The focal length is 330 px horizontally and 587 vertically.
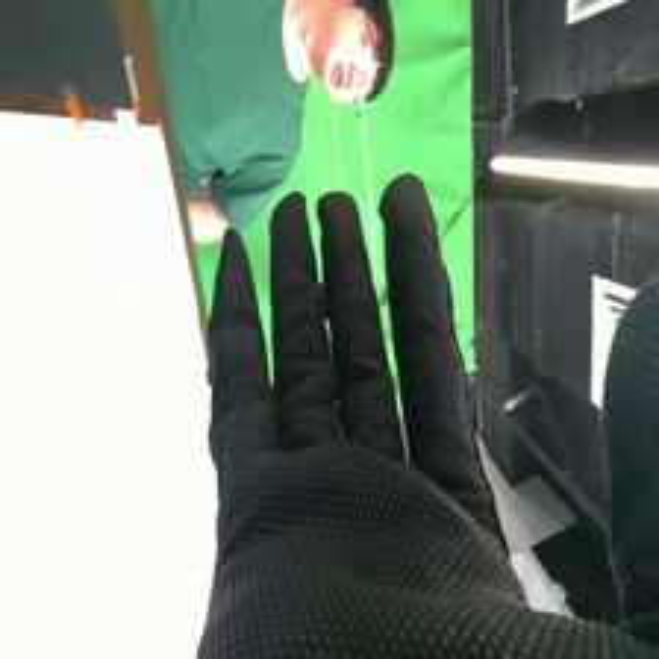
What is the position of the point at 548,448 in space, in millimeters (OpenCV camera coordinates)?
(1571, 501, 2401)

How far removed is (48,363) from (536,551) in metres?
2.94

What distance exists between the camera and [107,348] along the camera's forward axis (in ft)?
0.79

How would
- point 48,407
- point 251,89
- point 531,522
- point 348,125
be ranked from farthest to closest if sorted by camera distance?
point 531,522
point 348,125
point 251,89
point 48,407

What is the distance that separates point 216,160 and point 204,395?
19.33 inches

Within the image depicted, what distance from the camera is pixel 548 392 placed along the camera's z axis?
2.33m

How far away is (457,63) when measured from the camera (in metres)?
1.35

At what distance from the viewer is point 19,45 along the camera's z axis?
196 mm

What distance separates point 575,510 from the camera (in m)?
2.46

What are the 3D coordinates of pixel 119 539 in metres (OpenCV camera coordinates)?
(-0.143, 0.081, 0.221)

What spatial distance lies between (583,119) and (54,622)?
102.14 inches

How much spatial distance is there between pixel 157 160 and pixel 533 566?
2786 mm

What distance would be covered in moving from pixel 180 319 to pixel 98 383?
0.17 metres

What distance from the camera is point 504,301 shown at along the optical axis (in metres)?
2.48

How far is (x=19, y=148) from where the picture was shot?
18.4 centimetres

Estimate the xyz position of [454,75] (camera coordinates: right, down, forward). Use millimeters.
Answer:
(499, -581, 1356)

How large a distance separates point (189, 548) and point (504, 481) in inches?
119.52

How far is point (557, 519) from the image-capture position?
2.49 m

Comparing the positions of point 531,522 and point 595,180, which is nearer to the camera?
point 595,180

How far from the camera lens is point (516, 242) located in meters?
2.31

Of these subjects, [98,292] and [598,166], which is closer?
[98,292]

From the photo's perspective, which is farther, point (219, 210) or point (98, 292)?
point (219, 210)

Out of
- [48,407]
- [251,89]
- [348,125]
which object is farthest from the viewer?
[348,125]
